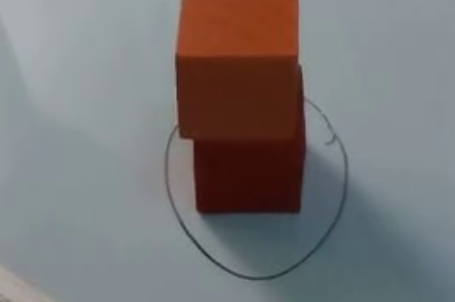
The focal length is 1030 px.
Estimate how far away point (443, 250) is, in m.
0.462
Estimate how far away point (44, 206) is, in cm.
49.2
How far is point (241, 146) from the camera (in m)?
0.443
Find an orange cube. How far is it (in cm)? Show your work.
Location: (240, 85)
Endpoints: (175, 58), (297, 58)
Size in pixels = 297 - 175 = 122 px
Real size: about 4.8 cm
Depth = focal length * real size / size in pixels = 1030 * 4.8 / 122 = 40.5 cm
